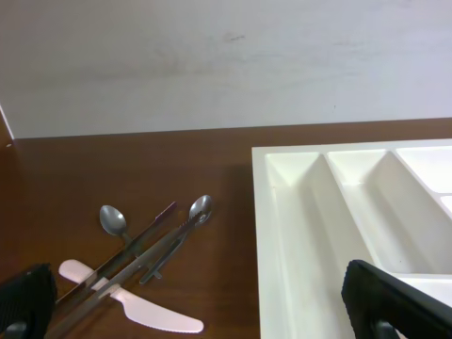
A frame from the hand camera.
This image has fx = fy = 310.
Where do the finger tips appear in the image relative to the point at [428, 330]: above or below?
above

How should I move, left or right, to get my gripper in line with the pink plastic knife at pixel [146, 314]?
left

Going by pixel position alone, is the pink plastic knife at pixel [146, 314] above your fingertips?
no

